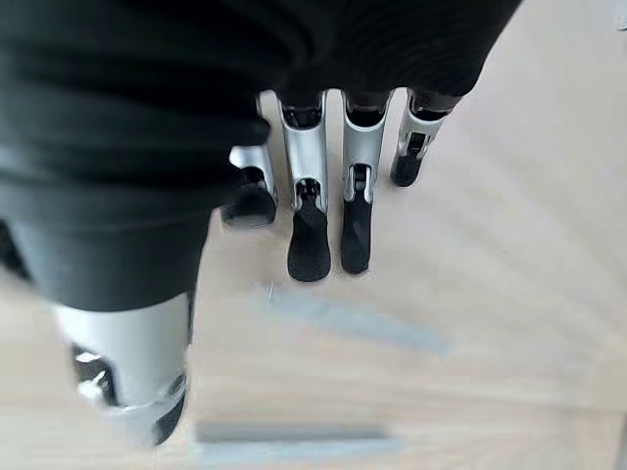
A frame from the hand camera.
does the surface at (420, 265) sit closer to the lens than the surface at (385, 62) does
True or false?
false
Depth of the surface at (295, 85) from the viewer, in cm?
7.1 centimeters
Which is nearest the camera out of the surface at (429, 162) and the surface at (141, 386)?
the surface at (141, 386)
